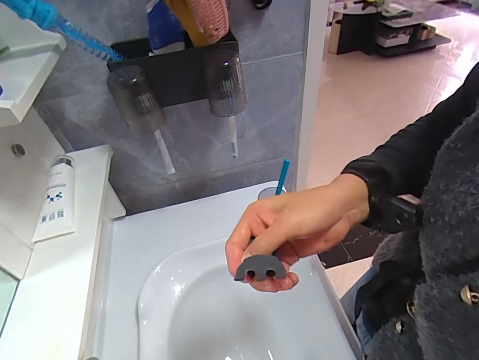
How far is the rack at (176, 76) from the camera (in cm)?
49.6
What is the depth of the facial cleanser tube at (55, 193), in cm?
46.7
